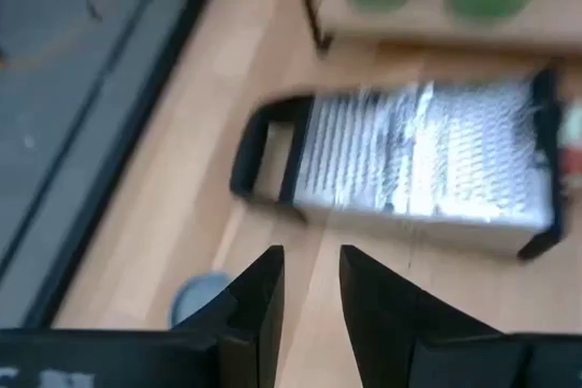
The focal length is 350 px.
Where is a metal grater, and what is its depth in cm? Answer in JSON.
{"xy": [419, 151], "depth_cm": 24.9}
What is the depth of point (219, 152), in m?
0.378
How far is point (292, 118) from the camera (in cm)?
31.1
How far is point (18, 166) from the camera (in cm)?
142.9
